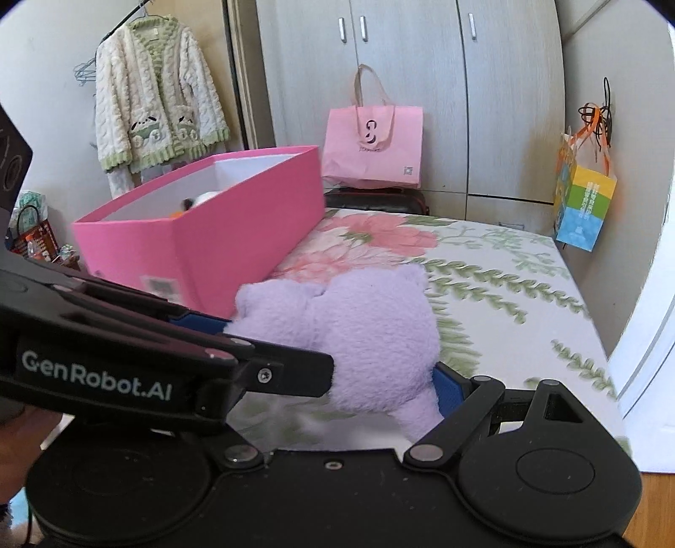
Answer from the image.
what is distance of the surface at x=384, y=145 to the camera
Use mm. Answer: 874 mm
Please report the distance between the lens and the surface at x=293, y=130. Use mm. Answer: 1052 mm
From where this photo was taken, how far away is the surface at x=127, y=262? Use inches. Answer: 9.8 in
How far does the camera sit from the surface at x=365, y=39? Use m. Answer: 0.783 m
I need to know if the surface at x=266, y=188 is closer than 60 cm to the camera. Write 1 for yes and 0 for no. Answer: 1
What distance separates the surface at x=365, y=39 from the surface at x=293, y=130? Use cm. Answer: 43.8 cm
